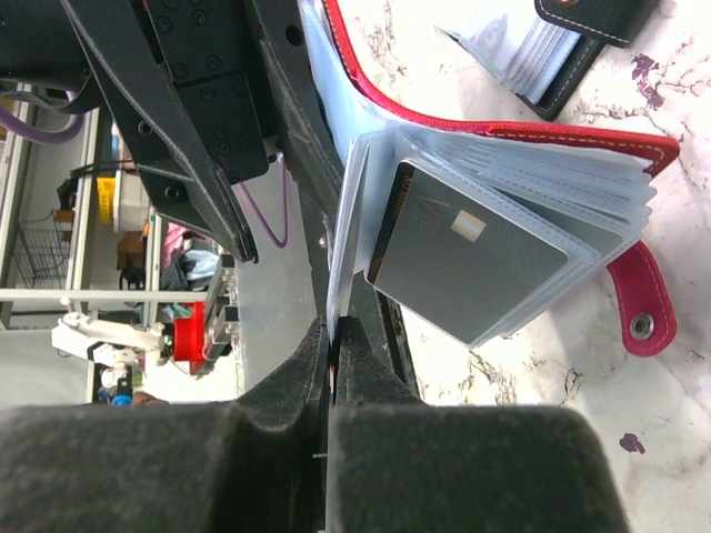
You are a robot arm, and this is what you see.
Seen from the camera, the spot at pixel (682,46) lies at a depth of 16.1 cm.
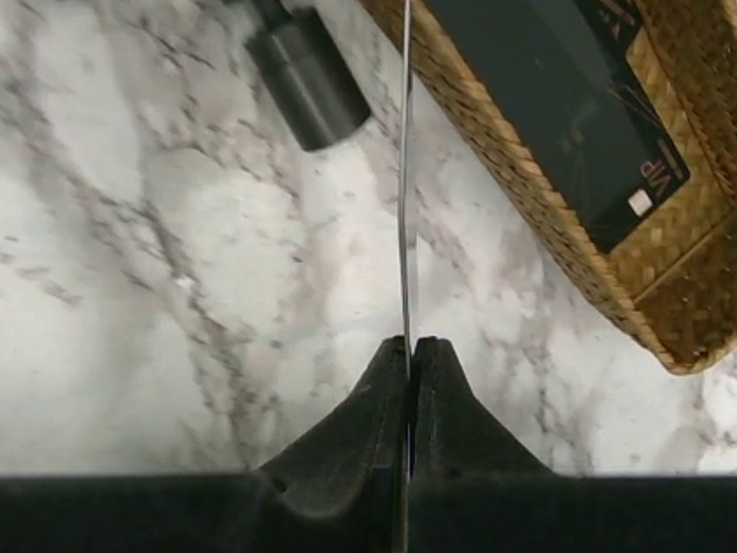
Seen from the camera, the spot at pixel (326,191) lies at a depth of 26.3 cm.
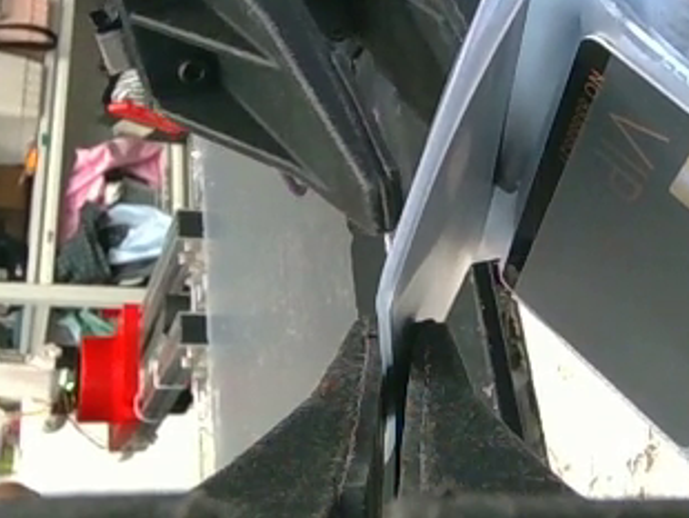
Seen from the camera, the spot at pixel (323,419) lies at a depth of 10.1 cm.
